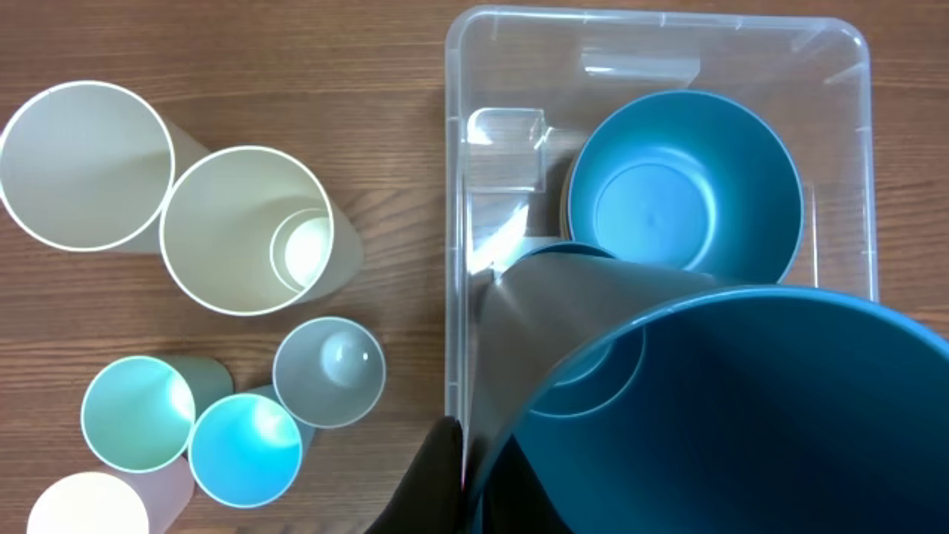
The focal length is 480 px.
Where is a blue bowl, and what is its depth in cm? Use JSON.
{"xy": [684, 192], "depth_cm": 39.6}
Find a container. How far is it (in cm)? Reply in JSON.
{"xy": [549, 67], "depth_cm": 35.5}
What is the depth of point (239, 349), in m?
0.409
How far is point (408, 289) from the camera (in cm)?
42.0
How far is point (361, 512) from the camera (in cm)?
40.8
